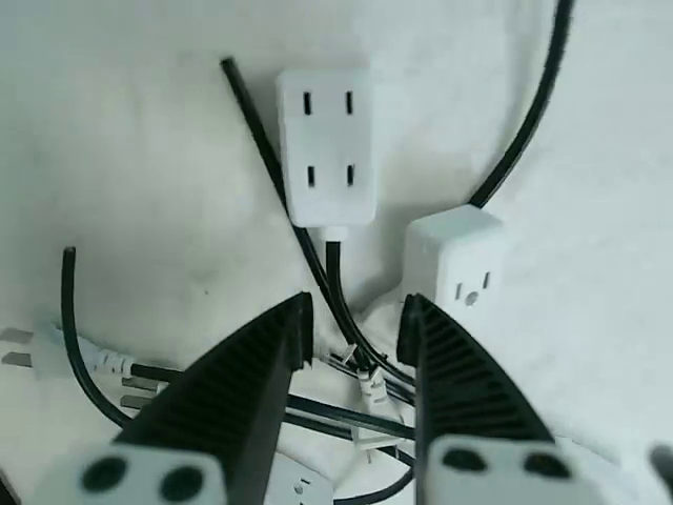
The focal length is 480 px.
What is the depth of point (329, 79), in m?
0.14
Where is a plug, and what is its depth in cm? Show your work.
Pixel: (330, 178)
Edges: (282, 157), (372, 151)
Apparent span = √((372 - 282)² + (157 - 151)²) = 90 px
Actual span ≈ 2.7 cm
Distance from the camera = focal length · actual span / apparent span = 480 · 2.7 / 90 = 14.4 cm
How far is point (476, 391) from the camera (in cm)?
9.3
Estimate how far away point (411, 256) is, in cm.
16.8
